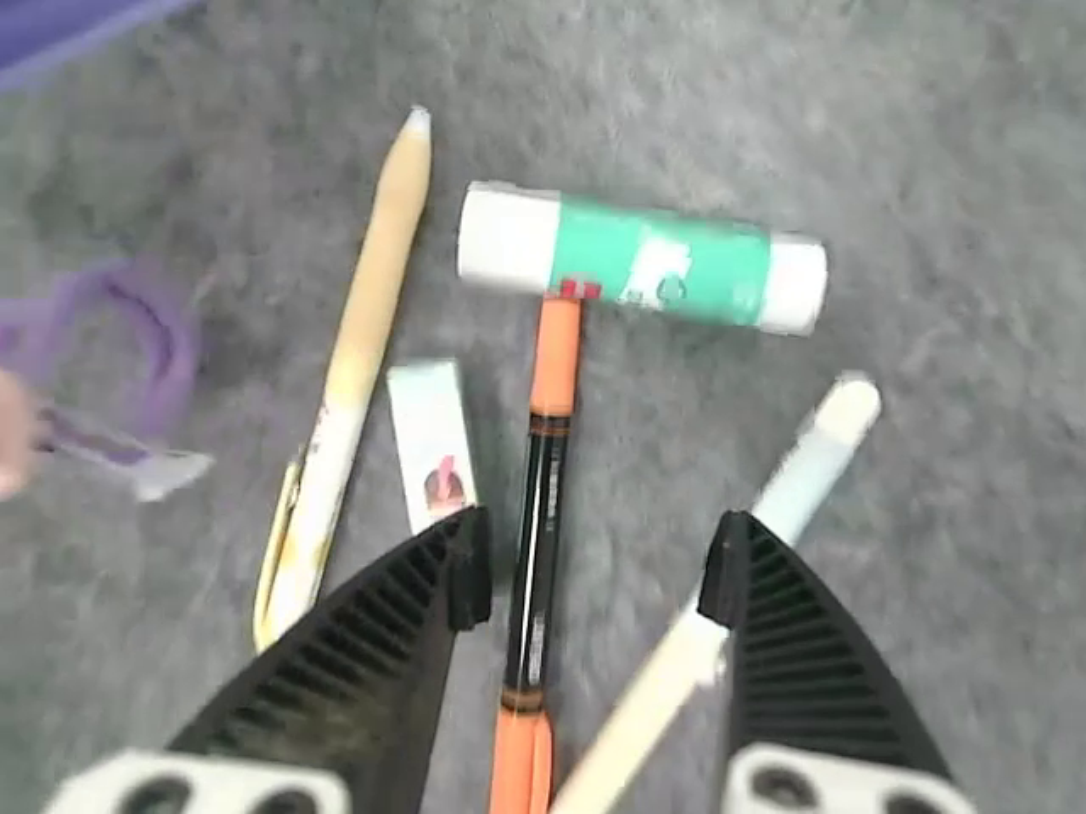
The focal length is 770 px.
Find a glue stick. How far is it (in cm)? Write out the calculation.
Position in the image: (643, 270)
Endpoints: (459, 229), (825, 287)
Apparent size = √((825 - 459)² + (287 - 229)²) = 371 px
True size ≈ 8.3 cm
Distance = focal length × true size / apparent size = 770 × 8.3 / 371 = 17.2 cm
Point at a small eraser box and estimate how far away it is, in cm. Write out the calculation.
Position in the image: (433, 460)
Endpoints: (398, 449), (466, 439)
Apparent size = √((466 - 398)² + (449 - 439)²) = 69 px
True size ≈ 1.6 cm
Distance = focal length × true size / apparent size = 770 × 1.6 / 69 = 17.9 cm
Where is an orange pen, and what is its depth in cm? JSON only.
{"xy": [538, 511], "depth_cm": 18.6}
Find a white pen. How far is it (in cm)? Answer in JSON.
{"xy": [796, 473], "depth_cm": 18.5}
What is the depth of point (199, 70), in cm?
18.9
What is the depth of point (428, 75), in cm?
18.6
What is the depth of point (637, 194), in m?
0.187
